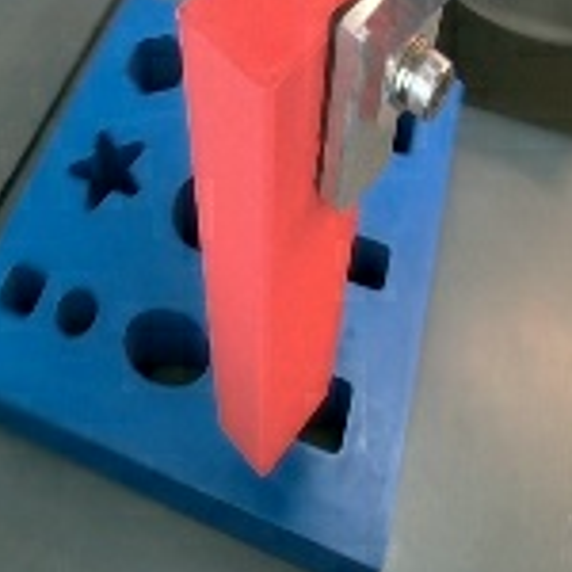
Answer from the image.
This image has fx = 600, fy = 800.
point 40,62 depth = 17in
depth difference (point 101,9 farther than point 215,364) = 10in
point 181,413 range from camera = 11in
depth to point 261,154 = 5in
